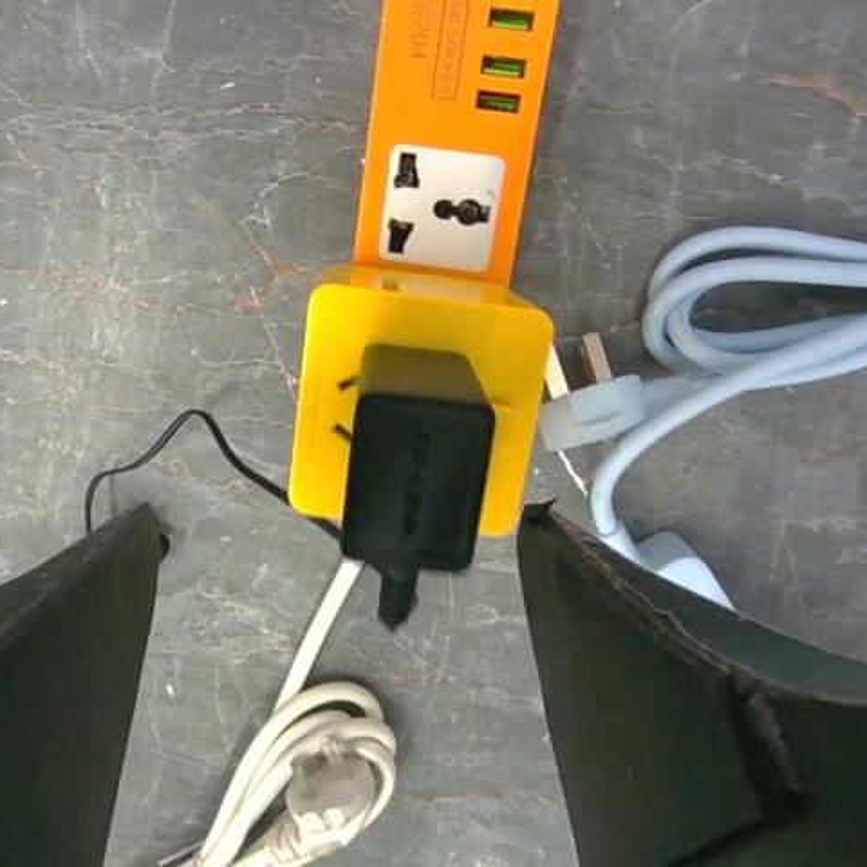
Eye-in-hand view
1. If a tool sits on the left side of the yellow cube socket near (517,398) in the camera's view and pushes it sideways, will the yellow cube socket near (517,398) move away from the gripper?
yes
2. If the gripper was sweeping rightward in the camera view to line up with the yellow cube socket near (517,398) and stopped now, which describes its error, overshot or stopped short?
stopped short
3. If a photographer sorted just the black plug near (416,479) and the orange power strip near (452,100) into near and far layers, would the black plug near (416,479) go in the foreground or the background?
the foreground
